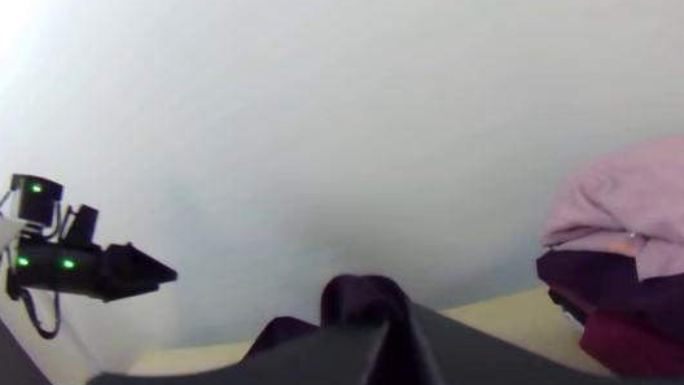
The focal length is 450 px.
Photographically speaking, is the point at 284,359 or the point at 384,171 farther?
the point at 384,171

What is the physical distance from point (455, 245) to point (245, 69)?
37.4cm

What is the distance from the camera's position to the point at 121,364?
1.10m

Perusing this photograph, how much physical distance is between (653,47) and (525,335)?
1.210 ft

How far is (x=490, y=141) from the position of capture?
0.52 metres

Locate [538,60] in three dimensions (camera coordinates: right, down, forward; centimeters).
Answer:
(22.0, -15.4, 45.8)

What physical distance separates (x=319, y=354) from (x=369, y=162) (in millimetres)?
524

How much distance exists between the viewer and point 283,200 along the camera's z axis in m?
0.65

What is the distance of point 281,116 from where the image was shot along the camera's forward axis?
59.2 centimetres

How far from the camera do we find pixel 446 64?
1.623 feet

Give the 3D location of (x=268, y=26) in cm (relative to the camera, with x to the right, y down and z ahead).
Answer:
(-9.8, -21.2, 54.1)

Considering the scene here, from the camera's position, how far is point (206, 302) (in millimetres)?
818

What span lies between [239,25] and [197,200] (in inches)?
11.66

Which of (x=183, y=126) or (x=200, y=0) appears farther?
(x=183, y=126)

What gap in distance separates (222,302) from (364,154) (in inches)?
16.67

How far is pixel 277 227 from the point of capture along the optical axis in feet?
2.22

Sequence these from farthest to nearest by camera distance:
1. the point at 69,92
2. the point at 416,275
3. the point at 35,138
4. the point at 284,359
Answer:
the point at 35,138, the point at 69,92, the point at 416,275, the point at 284,359

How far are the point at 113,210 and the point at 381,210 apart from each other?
1.778 ft

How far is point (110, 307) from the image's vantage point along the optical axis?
3.183 feet

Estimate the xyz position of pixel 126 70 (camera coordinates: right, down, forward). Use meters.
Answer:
(-0.355, -0.195, 0.644)

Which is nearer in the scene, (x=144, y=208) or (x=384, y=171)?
(x=384, y=171)

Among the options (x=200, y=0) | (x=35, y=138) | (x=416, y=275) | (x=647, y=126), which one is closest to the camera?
(x=647, y=126)

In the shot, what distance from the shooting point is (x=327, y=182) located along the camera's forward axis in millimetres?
616
